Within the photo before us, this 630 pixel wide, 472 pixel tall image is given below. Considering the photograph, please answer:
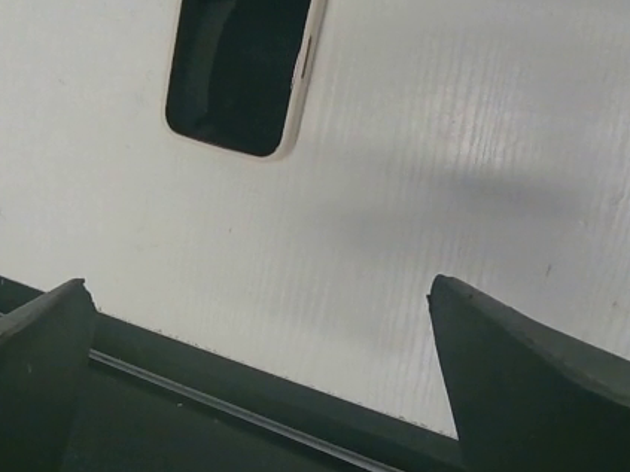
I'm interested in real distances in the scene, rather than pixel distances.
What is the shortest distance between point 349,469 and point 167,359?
0.385 feet

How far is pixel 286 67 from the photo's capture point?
266 mm

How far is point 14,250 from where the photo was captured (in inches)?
14.37

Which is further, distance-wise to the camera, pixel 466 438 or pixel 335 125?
pixel 335 125

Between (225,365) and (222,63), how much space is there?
0.161 m

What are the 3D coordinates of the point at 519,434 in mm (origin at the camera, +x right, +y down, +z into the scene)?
(34, 34, 102)

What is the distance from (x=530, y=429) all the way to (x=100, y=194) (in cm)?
28.8

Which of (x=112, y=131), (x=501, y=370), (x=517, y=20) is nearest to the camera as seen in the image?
(x=501, y=370)

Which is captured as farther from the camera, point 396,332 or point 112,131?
point 112,131

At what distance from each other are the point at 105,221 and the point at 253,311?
0.107 meters

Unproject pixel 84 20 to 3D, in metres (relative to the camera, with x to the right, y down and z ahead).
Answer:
(-0.131, -0.123, 0.315)

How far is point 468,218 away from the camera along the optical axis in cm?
25.8

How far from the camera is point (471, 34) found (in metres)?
0.245

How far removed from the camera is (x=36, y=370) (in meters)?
0.108

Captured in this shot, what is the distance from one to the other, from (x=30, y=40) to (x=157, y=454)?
0.259 m

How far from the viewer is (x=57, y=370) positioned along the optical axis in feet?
0.390

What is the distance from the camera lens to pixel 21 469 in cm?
10.2

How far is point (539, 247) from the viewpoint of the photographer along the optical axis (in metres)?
0.250

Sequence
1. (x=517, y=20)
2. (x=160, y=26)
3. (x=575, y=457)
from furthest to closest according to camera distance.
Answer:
(x=160, y=26), (x=517, y=20), (x=575, y=457)

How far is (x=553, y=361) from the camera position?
0.093 metres

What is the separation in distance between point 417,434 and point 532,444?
7.84 inches

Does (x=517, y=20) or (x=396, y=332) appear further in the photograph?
(x=396, y=332)

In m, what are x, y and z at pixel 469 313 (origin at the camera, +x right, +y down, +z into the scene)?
(0.032, 0.016, 0.124)
